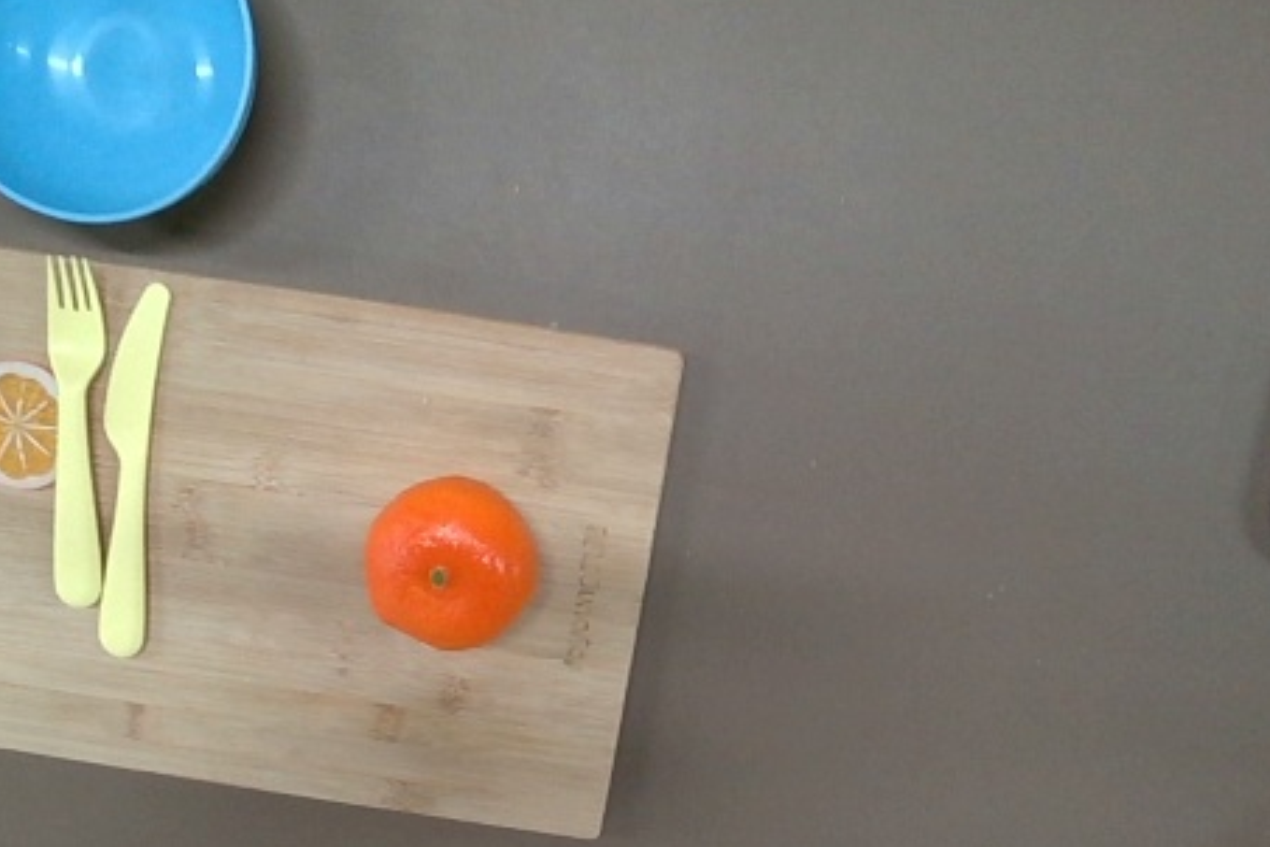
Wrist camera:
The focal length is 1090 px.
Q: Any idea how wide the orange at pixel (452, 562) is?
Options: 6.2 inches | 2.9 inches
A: 2.9 inches
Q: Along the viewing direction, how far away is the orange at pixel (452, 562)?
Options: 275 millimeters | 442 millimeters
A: 442 millimeters
